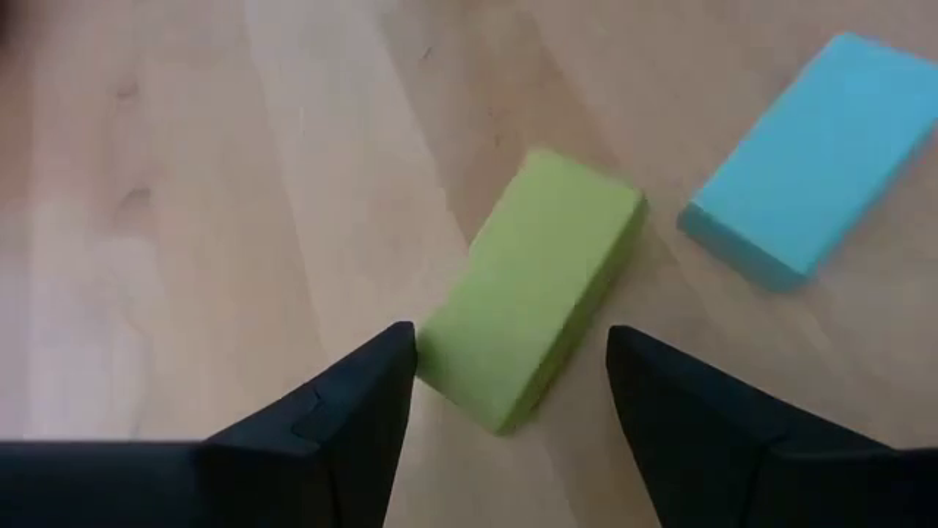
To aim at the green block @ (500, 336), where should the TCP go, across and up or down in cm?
Approximately 0.4 centimeters to the left and 0.7 centimeters up.
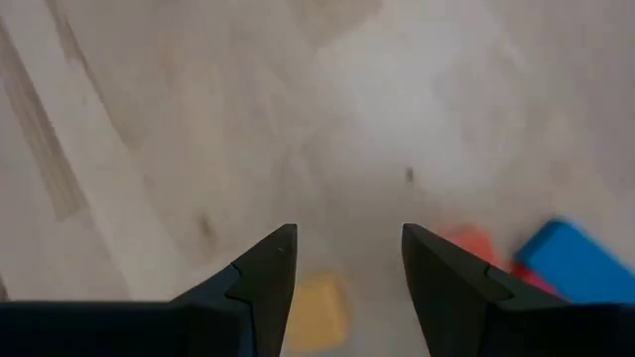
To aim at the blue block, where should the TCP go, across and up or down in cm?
Approximately 11.0 centimeters to the right and 3.5 centimeters down.
